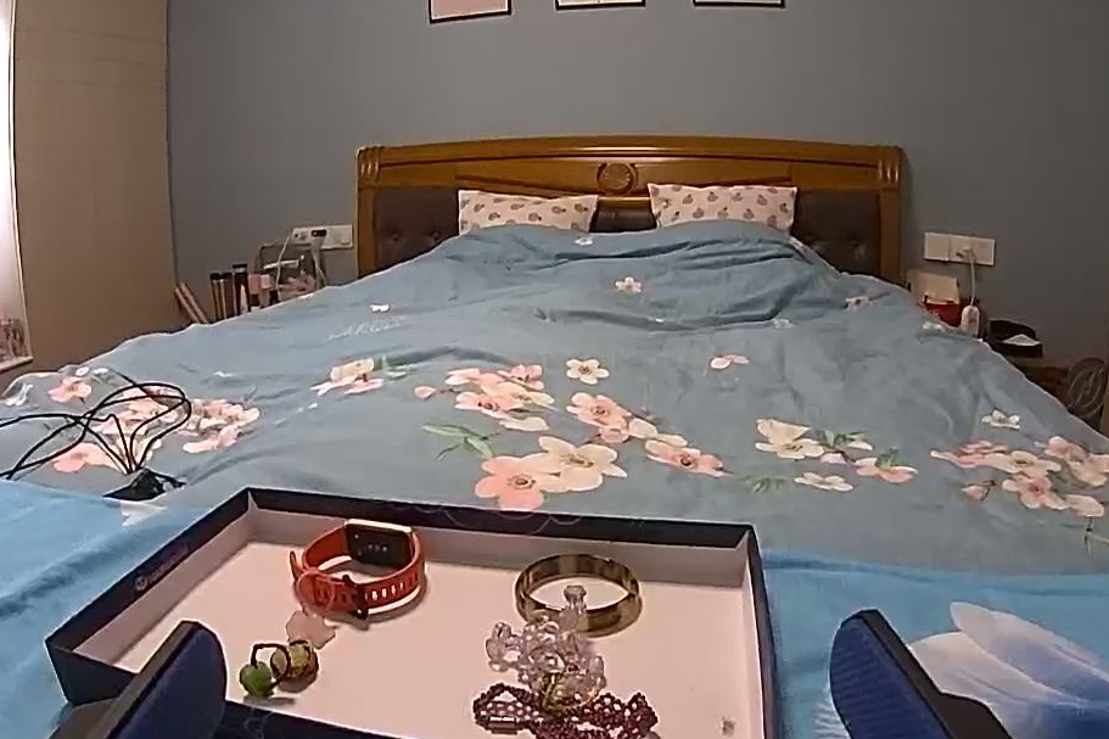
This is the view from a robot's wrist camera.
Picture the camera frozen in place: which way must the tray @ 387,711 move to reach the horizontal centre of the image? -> Right.
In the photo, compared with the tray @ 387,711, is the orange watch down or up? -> Up.
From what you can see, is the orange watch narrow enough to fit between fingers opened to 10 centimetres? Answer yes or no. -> Yes.
